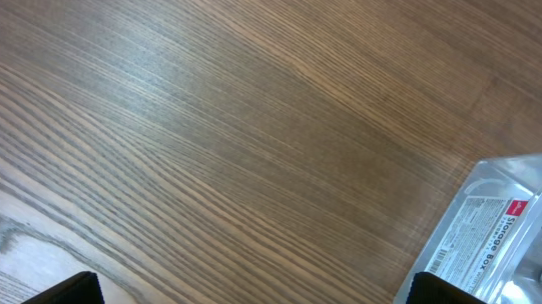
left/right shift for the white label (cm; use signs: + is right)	15
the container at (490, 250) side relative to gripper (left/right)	right
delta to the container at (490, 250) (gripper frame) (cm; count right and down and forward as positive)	16, 7, 10
